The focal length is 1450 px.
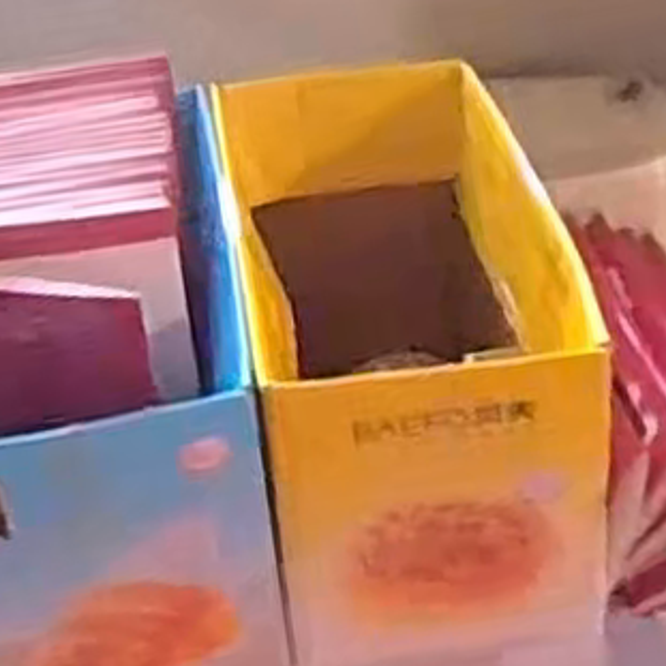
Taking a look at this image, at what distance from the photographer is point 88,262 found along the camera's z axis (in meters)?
0.483

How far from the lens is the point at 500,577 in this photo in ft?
1.627

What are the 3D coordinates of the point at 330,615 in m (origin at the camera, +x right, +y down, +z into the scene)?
(0.000, 0.095, 0.503)

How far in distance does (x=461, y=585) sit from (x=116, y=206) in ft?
0.565

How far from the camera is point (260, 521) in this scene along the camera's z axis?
0.475m

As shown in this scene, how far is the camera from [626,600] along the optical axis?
565 millimetres

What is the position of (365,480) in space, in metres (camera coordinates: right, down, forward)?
(0.010, 0.047, 0.470)

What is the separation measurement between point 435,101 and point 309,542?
0.759 ft

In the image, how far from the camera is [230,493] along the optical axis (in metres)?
0.464

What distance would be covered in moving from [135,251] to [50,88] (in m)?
0.142

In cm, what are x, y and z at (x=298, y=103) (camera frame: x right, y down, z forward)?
(-1.5, -10.0, 63.0)

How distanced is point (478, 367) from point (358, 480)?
0.054 metres

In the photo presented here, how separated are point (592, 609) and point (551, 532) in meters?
0.039

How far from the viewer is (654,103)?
0.688m

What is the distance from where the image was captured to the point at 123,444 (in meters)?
0.445

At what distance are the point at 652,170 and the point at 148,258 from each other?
300mm

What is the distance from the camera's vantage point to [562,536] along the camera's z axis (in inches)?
19.48

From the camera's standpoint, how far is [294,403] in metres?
0.448
